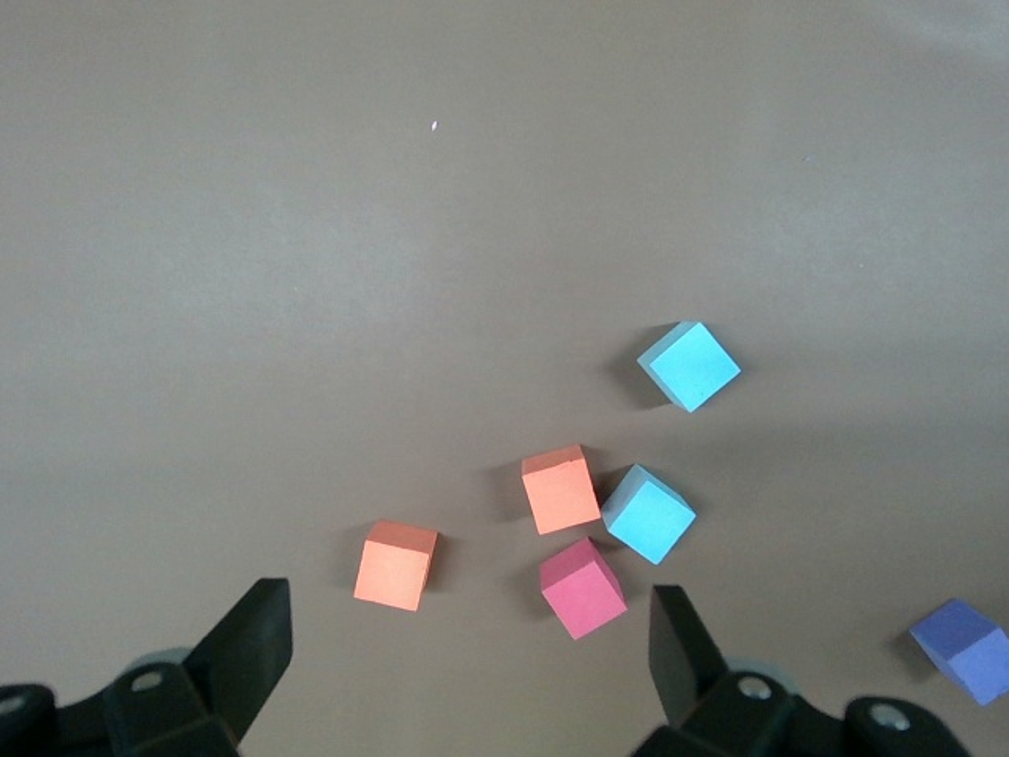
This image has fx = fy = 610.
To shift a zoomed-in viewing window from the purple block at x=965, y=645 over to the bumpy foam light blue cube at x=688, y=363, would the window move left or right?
left
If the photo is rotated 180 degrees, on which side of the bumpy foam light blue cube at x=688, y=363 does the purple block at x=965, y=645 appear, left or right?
left
